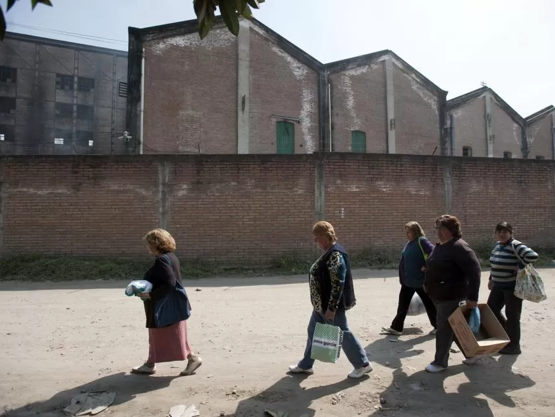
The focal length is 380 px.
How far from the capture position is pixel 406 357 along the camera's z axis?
446 centimetres

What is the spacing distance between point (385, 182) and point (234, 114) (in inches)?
397

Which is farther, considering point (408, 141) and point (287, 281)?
point (408, 141)

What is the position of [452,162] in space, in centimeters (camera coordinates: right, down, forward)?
(560, -145, 1221)

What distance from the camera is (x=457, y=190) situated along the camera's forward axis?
12.1 metres

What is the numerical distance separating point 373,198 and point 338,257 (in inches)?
324

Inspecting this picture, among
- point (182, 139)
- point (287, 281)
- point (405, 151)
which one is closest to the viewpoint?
point (287, 281)

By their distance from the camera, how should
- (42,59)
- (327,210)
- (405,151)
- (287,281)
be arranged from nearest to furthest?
(287,281), (327,210), (405,151), (42,59)

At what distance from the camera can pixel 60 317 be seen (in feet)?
20.6

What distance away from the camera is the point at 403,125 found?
884 inches

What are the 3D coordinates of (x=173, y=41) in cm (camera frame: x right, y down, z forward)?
(-496, -797, 1847)

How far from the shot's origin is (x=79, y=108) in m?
33.3

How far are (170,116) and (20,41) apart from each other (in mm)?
23212

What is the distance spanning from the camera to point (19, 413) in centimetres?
332

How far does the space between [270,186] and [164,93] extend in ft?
32.7

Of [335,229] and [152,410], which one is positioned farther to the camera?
[335,229]

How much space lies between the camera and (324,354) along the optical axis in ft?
11.7

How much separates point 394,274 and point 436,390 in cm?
663

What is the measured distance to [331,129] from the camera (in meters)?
21.0

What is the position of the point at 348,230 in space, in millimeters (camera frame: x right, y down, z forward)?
(2104, 660, 11339)

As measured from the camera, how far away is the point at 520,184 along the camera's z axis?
41.3 feet

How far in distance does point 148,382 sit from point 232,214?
7282mm

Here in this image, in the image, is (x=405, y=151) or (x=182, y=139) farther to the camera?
(x=405, y=151)
